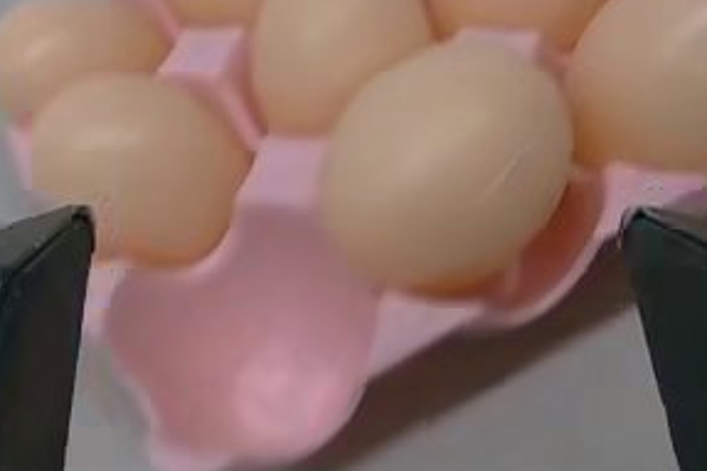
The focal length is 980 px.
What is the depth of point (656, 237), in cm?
9.6
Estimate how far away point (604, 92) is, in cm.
17.2
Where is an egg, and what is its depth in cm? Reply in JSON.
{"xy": [447, 166], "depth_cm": 15.6}
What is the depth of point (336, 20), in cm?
19.2
